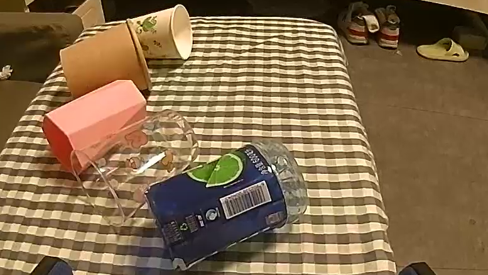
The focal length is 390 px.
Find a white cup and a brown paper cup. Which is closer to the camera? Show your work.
White cup: pixel (165, 33), depth ~ 44.9 cm
Brown paper cup: pixel (105, 58), depth ~ 38.8 cm
Comparison: 38.8 < 44.9
Closer to the camera: brown paper cup
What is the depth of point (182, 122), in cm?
41.2
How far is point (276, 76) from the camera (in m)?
0.467
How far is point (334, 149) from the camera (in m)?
0.377
